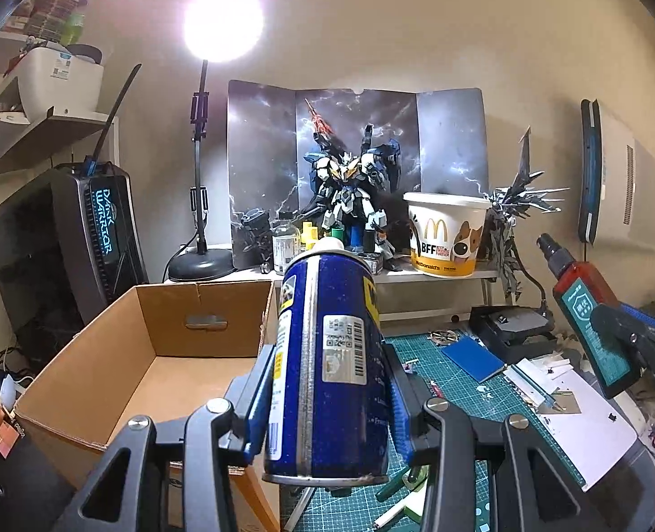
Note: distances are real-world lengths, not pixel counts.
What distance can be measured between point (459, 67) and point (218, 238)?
757 millimetres

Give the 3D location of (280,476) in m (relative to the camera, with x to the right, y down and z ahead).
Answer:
(-0.013, 0.059, 0.061)

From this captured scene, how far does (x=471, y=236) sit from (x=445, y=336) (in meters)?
0.221

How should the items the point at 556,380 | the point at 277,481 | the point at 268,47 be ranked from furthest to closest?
the point at 268,47
the point at 556,380
the point at 277,481

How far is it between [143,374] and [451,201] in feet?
2.034

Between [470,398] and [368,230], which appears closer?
[470,398]

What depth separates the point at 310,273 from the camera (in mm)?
111

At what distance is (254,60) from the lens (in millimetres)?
503

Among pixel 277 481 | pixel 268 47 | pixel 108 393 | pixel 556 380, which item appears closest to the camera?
pixel 277 481

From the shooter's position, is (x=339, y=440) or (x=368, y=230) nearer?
(x=339, y=440)

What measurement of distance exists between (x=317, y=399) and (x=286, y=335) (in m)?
0.029

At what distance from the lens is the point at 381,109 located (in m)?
0.556

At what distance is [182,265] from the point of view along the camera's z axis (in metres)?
0.490

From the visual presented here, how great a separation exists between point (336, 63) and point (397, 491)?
781mm

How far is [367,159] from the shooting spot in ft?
1.536

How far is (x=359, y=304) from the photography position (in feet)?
0.339

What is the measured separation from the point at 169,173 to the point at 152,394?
0.488m

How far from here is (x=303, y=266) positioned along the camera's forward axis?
0.116m

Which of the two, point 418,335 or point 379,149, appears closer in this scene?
point 379,149

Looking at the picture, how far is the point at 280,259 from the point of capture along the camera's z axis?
0.485 m

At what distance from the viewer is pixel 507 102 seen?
1.825 ft

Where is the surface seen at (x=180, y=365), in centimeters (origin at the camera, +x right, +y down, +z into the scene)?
(-27.8, 18.3, 44.8)

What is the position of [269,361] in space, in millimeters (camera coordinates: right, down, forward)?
(-22, 36, 99)
